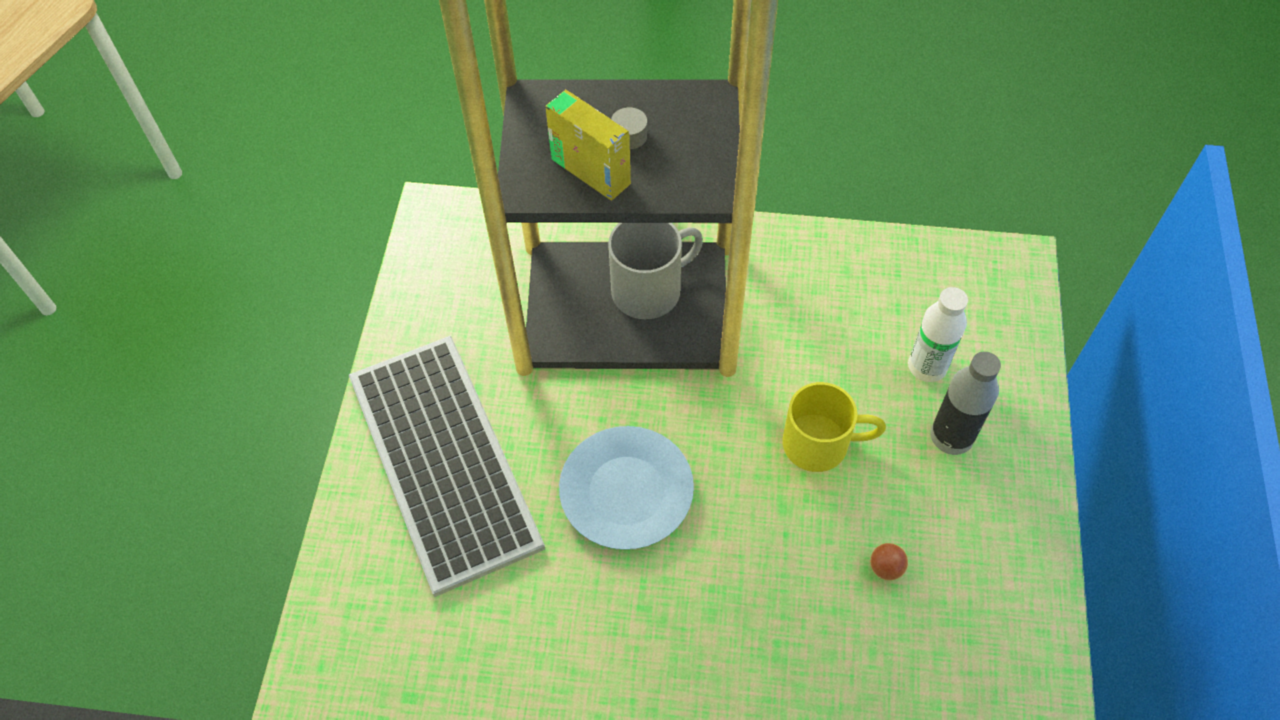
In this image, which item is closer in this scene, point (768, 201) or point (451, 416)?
point (451, 416)

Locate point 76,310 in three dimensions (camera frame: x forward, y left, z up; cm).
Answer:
(223.7, 109.0, 9.6)

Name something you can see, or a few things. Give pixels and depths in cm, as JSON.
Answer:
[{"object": "cap", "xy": [633, 124], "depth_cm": 116.6}, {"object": "keyboard", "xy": [445, 466], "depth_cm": 131.5}]

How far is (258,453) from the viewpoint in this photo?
6.800 ft

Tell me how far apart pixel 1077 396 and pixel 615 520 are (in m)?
0.816

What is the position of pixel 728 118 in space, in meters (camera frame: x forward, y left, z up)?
(1.198, -0.092, 0.250)

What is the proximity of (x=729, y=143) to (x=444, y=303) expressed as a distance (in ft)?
1.491

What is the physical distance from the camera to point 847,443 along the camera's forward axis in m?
1.289

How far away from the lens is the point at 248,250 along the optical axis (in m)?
2.306

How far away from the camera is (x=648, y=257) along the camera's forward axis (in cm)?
144.2

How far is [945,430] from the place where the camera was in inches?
51.05

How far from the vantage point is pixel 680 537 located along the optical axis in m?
1.282

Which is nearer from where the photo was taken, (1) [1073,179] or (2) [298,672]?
(2) [298,672]

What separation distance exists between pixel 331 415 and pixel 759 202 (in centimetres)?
94.1

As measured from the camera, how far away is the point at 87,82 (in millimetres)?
2550

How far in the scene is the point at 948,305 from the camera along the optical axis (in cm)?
126.4

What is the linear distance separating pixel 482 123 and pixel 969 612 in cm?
71.7

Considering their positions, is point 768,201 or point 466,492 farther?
point 768,201
